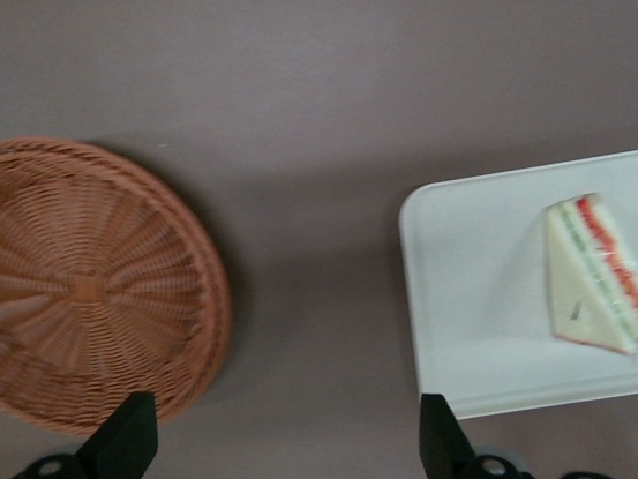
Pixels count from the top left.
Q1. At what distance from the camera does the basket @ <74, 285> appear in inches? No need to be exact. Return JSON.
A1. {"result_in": 18}

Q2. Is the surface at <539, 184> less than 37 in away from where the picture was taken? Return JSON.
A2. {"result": true}

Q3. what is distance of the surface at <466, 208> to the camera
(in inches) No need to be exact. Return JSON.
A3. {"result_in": 17}

